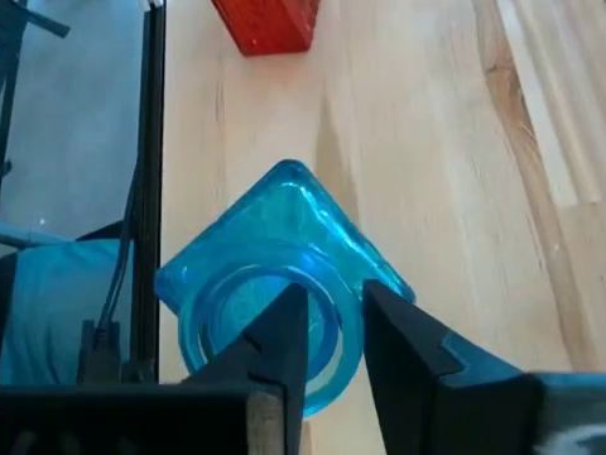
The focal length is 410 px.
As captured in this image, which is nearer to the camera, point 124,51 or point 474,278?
point 474,278

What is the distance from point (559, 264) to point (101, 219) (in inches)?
57.10

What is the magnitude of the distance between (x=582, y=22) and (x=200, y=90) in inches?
9.20

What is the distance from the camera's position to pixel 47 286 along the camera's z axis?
1.383 feet

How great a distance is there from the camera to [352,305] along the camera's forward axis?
4.28 inches

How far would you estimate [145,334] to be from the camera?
25.3 centimetres

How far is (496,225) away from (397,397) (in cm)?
15.2

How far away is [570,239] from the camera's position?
18.9cm

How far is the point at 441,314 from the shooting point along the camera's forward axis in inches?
7.89

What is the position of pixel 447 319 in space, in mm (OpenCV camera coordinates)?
(70, 44, 199)

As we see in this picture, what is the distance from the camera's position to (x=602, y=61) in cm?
20.4

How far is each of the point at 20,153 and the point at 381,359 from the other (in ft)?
6.502

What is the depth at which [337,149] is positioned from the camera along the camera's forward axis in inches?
9.56

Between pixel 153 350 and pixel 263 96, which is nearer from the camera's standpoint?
pixel 153 350

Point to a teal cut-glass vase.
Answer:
(261, 315)

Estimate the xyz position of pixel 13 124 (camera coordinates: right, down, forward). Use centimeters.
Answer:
(-123.8, -43.9, 170.8)

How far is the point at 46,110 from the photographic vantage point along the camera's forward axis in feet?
5.430

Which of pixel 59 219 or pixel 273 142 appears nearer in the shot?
pixel 273 142
